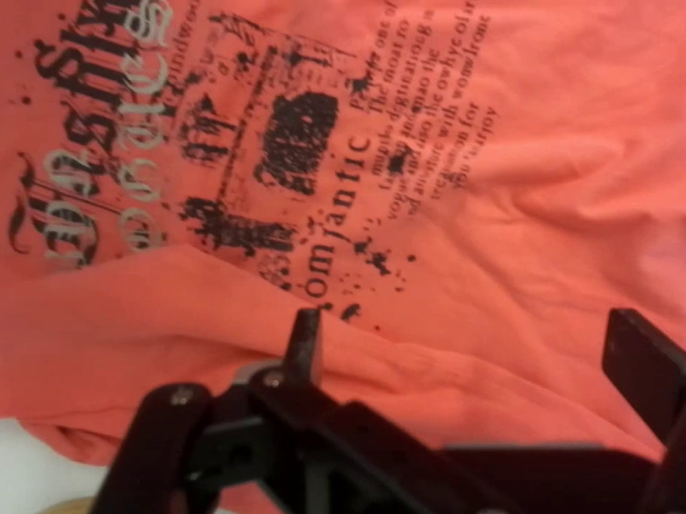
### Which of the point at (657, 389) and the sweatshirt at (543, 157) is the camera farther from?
sweatshirt at (543, 157)

